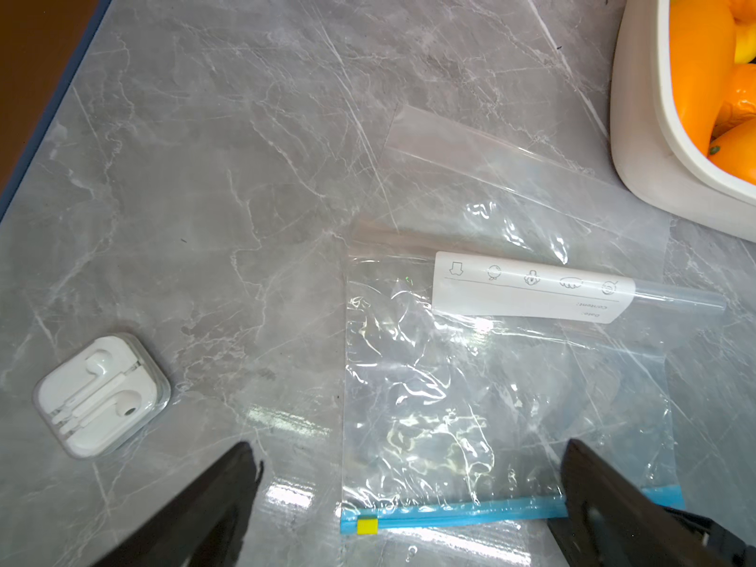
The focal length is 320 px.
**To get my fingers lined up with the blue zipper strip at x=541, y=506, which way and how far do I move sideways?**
0.10 meters to the right.

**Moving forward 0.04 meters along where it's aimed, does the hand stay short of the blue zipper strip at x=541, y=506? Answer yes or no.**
Yes.

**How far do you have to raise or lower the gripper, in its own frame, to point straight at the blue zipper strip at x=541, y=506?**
0.16 meters down.

